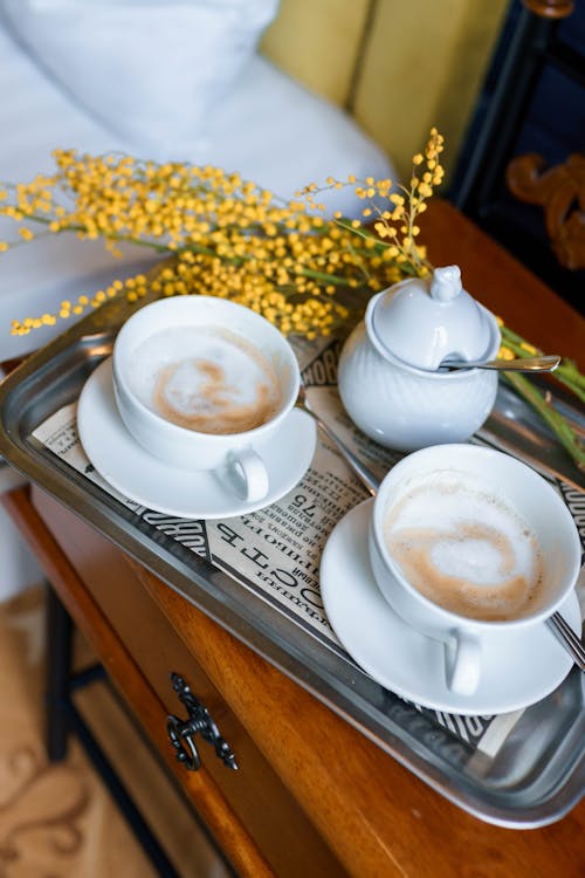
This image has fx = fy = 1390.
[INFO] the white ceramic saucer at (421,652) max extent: 5.5 inches
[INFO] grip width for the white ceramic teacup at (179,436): 4.3 inches
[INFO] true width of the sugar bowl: 3.7 inches
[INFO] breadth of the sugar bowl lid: 3.1 inches
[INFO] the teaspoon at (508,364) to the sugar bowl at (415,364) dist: 2.1 inches
